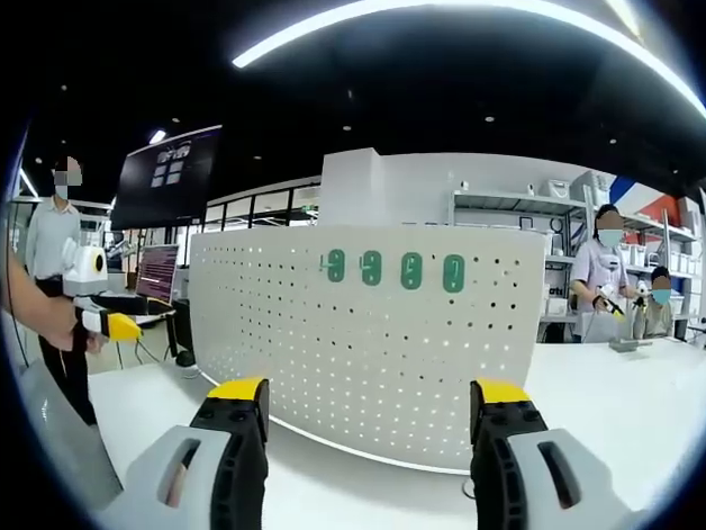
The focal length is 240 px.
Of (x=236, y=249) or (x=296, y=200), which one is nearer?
(x=236, y=249)

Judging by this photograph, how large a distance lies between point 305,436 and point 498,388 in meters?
0.404

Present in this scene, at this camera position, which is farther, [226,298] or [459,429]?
[226,298]

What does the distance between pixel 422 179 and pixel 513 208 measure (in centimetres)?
114.8

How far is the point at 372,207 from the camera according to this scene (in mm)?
2805

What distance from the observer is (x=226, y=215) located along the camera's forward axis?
16.551 feet

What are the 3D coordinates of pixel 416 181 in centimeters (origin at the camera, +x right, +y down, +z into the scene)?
(77.1, -102.7, 272.8)

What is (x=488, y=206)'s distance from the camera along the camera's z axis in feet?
7.194

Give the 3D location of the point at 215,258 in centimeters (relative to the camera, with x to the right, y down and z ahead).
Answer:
(-30.0, -1.6, 45.7)

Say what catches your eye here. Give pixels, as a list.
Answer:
- white table (623, 400)

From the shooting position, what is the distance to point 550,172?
1977 millimetres

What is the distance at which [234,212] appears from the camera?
16.130 ft

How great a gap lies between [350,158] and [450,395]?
3144 mm

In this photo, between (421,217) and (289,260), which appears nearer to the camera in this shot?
(289,260)

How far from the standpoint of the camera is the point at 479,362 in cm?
24.5

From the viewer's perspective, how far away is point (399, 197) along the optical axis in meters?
2.808

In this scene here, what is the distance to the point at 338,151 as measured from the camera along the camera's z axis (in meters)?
3.086

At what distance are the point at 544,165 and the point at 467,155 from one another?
1040mm
